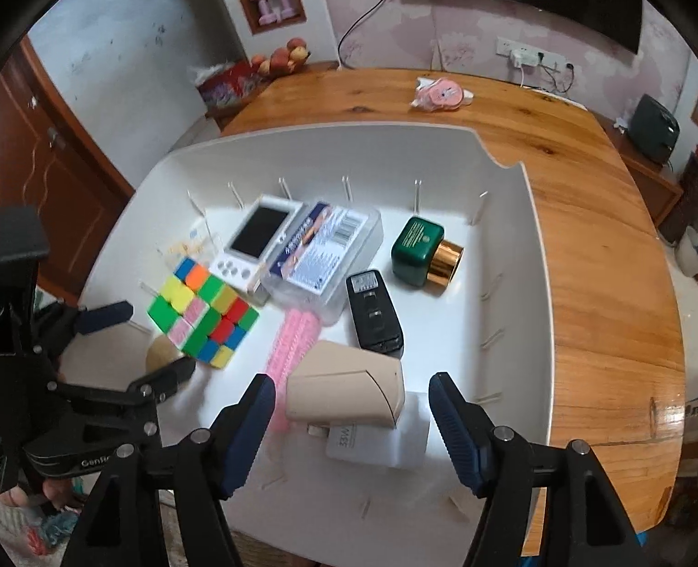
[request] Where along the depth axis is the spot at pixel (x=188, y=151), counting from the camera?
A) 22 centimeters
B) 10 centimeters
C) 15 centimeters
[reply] A
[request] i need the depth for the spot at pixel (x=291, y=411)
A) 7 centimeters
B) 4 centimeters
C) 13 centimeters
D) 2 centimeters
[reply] C
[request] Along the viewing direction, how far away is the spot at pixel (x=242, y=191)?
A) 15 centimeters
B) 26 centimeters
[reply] B
